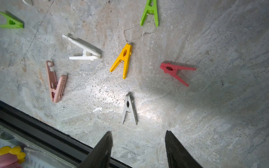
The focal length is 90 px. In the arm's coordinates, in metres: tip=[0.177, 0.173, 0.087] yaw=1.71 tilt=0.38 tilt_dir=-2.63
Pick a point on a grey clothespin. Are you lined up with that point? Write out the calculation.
Grey clothespin: at (129, 109)
Where the gripper would land: (143, 106)
Gap right in the picture ≈ -0.026 m
Gap up in the picture ≈ -0.007 m
Picture right, in the arm's axes = (cos(yaw), sin(yaw)) = (cos(1.71), sin(1.71)) = (-0.139, 0.990)
Picture up, in the arm's axes = (-sin(yaw), cos(yaw)) = (-0.990, -0.139)
Move = gap right × picture right + gap up × picture up = -0.026 × (-0.139, 0.990) + (-0.007) × (-0.990, -0.139) = (0.011, -0.025) m
Goal = tip + move = (0.177, 0.173) + (0.011, -0.025) = (0.188, 0.148) m
Length of the move = √(0.011² + (-0.025)²) = 0.027 m
Lined up (within 0.02 m)? 0.027 ≥ 0.02, so no
